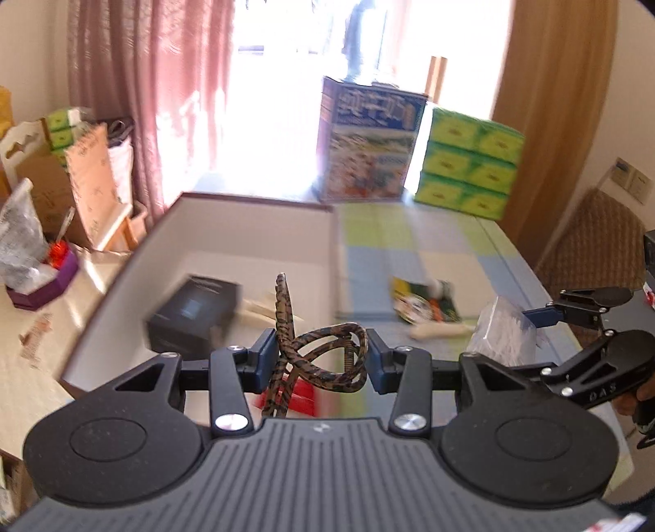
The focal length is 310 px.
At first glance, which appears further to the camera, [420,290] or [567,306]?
[420,290]

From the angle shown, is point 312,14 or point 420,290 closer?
point 420,290

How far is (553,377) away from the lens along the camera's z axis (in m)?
0.121

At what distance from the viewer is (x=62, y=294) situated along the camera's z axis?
68.1cm

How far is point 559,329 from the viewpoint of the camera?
17.70 inches

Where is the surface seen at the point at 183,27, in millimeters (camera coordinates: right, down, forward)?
(-672, -1131, 1052)

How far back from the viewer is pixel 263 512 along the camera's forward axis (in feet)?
0.115

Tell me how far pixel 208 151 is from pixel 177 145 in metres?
0.188

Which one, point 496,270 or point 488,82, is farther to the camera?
point 488,82

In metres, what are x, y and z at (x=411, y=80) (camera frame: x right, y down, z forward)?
(0.416, -0.820, 1.184)

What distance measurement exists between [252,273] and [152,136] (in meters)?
1.340

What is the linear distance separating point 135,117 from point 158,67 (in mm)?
290

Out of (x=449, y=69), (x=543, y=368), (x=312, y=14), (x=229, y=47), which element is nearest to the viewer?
(x=543, y=368)

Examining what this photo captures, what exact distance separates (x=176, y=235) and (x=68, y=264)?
646mm

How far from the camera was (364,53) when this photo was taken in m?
1.615

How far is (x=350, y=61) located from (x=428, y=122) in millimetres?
1370

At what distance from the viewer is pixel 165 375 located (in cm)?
7.5

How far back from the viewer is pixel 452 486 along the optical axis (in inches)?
1.50

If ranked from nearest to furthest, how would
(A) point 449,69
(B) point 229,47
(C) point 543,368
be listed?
(C) point 543,368 → (A) point 449,69 → (B) point 229,47

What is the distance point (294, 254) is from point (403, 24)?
1469 mm

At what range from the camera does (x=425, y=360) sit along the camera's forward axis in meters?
0.087

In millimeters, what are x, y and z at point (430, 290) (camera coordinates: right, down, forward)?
(185, 53, 490)

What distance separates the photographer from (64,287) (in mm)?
692
